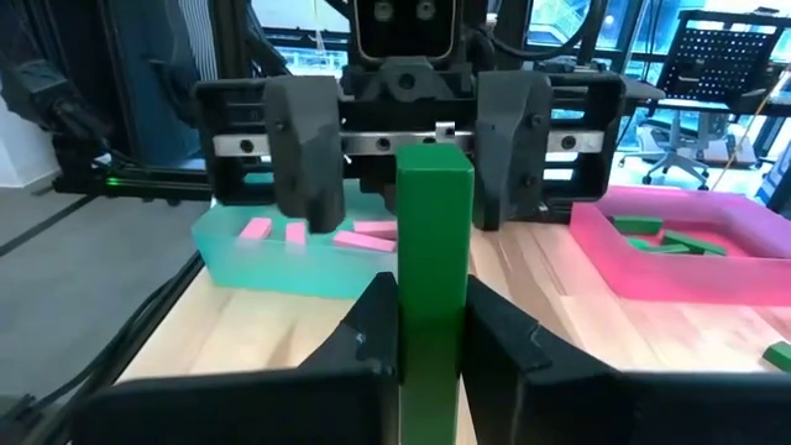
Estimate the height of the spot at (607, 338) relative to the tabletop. about 0.000 metres
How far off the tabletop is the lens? about 0.289 metres
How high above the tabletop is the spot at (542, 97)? about 0.255 metres
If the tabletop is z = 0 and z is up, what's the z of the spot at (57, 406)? about 0.022 metres
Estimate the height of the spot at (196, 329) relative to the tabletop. about 0.000 metres
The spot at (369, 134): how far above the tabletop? about 0.232 metres
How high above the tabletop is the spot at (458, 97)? about 0.246 metres
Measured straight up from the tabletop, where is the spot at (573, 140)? about 0.236 metres
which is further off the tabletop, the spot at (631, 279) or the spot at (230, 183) the spot at (230, 183)
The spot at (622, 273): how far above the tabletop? about 0.026 metres
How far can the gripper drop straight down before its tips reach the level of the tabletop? about 0.218 metres
